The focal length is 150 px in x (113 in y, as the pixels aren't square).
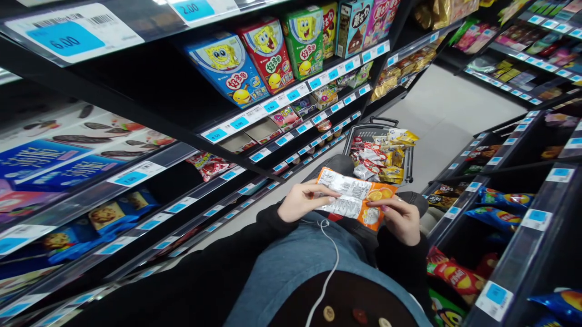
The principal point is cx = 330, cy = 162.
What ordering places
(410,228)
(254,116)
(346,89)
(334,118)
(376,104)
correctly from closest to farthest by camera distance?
(410,228)
(254,116)
(346,89)
(334,118)
(376,104)

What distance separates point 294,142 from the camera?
850 mm

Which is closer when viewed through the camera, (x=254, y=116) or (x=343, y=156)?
(x=254, y=116)

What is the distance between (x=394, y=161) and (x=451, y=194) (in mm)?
544

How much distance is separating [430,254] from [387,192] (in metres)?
0.602

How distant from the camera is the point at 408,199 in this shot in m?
0.535

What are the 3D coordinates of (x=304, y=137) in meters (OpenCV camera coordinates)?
(-0.158, -0.203, 0.891)

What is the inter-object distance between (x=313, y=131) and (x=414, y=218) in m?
0.791

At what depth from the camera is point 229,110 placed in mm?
355

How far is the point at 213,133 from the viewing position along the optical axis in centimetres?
35.7

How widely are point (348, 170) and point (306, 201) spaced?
376 mm

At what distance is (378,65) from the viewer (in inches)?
25.36

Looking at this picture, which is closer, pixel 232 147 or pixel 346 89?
pixel 232 147

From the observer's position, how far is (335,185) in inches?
10.22

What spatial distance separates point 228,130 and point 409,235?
48.2 centimetres

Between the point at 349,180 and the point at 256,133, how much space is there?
0.504 metres

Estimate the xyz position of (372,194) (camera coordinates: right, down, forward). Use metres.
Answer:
(0.075, 0.076, 0.258)

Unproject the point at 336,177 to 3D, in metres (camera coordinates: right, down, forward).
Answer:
(0.012, 0.036, 0.259)

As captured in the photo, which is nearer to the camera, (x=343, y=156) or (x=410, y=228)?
(x=410, y=228)

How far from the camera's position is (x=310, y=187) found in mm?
247

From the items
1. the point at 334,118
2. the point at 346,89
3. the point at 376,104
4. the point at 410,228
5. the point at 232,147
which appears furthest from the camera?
the point at 376,104

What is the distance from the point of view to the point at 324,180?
272 millimetres

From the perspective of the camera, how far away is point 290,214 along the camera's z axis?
8.93 inches
